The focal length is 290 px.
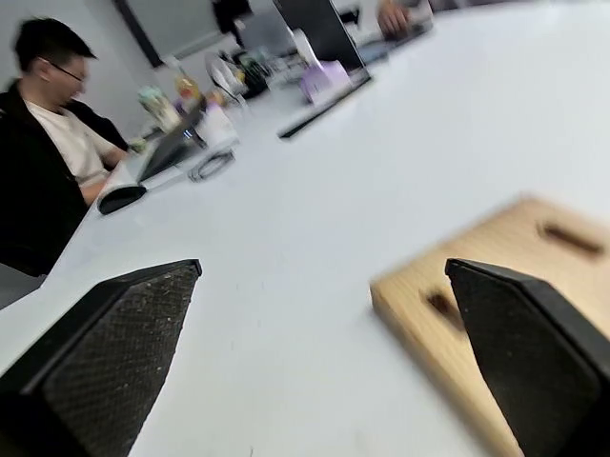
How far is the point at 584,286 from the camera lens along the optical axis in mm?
151

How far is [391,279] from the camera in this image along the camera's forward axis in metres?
0.200

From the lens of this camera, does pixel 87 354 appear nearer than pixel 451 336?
Yes

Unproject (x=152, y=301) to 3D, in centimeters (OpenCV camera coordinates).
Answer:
(-4.0, 1.4, 7.2)

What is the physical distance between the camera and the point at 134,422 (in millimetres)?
65

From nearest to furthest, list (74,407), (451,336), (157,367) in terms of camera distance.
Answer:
(74,407) < (157,367) < (451,336)

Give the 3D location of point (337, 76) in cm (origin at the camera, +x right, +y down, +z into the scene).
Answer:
(5.7, -39.6, 67.1)

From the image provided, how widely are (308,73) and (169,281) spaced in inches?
28.20

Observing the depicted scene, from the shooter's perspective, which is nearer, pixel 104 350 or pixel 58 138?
pixel 104 350

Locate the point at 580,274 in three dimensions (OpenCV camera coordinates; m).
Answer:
(0.146, 0.015, 0.157)

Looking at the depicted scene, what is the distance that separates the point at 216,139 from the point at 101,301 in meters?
0.777

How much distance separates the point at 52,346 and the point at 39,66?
1.297 metres

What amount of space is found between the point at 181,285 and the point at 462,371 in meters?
0.137

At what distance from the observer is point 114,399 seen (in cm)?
6.0

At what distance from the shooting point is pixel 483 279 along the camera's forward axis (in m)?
0.078

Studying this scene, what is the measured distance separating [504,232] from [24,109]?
1304mm

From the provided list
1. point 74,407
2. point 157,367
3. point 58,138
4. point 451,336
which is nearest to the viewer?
point 74,407

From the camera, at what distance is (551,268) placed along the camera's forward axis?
0.167 metres

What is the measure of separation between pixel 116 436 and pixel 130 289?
0.099ft

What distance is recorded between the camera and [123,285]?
0.217ft

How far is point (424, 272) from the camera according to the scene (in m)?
0.195

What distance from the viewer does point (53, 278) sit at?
508 millimetres

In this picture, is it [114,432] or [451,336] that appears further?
[451,336]
